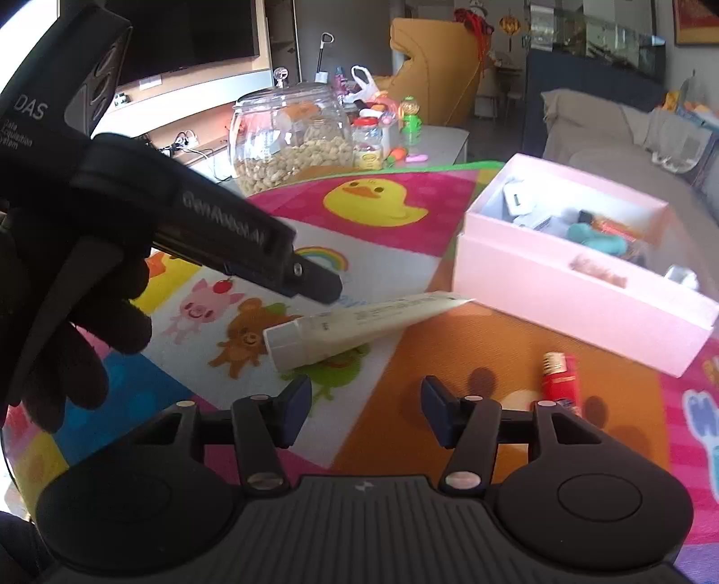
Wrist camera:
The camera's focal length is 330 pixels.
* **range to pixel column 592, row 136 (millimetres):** 1179
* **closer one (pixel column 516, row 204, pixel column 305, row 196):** pixel column 516, row 204
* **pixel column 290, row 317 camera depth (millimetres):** 235
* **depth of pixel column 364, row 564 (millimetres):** 37
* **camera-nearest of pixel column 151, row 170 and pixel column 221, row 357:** pixel column 151, row 170
